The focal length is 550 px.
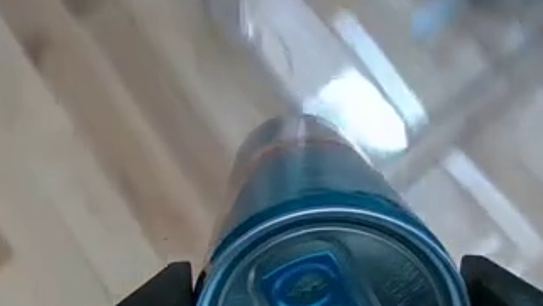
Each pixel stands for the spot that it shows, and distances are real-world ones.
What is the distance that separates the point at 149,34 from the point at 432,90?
19.7 centimetres

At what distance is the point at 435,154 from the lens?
14.04 inches

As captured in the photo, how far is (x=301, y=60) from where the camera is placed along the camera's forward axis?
37.7cm

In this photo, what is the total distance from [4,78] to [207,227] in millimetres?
189

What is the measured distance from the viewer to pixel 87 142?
388 mm

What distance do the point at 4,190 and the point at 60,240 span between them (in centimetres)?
5.8

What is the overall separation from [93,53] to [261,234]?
34.1cm

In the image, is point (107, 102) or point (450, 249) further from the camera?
point (107, 102)

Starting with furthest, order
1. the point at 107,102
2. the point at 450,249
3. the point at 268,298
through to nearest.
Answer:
the point at 107,102, the point at 450,249, the point at 268,298

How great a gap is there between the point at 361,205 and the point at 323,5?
12.14 inches

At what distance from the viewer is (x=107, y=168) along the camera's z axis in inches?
15.12

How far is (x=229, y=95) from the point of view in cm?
38.0

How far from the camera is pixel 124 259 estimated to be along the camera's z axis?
37.3 centimetres

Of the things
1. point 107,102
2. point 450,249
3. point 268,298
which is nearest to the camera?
point 268,298

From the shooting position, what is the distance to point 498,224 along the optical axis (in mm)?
346

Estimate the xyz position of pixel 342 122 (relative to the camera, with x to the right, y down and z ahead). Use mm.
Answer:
(46, -19, 367)

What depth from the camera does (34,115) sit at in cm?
39.6

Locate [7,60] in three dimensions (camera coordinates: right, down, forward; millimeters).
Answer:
(-195, -68, 405)

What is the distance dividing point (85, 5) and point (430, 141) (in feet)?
0.85

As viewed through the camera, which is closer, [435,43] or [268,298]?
[268,298]

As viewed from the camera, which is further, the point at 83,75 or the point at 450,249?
the point at 83,75

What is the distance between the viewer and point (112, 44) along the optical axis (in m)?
0.40

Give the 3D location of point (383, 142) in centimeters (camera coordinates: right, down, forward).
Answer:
(7.2, -0.6, 36.2)
